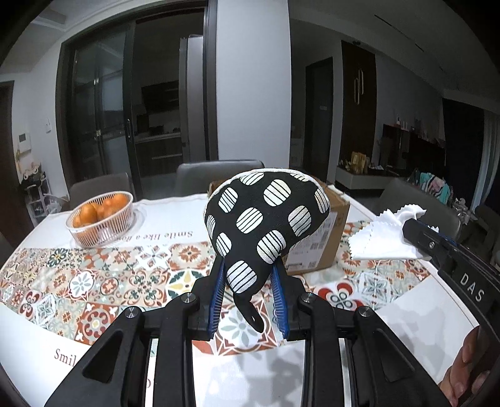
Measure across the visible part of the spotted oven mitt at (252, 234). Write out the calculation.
Physical span ≈ 8.1 cm
Opposite edges: (226, 281), (289, 169)
Apparent span = √((289 − 226)² + (281 − 169)²) = 129 px
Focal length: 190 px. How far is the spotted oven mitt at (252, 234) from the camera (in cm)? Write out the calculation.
Distance from the camera = focal length × physical span ÷ apparent span = 190 × 8.1 ÷ 129 = 11.9 cm
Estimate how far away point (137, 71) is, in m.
2.304
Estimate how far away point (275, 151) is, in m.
1.497
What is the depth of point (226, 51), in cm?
104.8
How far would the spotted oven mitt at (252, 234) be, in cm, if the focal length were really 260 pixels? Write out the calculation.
Distance from the camera = focal length × physical span ÷ apparent span = 260 × 8.1 ÷ 129 = 16.3 cm
